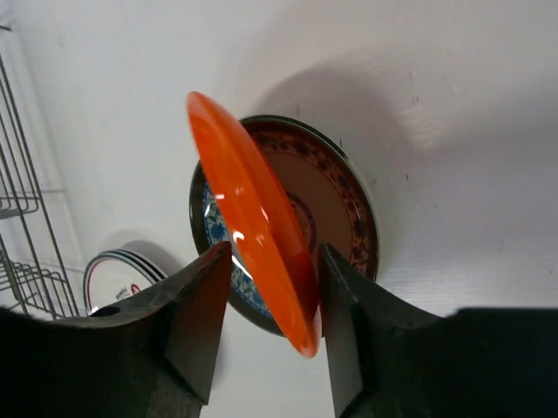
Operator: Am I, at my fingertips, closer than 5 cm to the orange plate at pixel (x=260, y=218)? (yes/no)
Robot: Yes
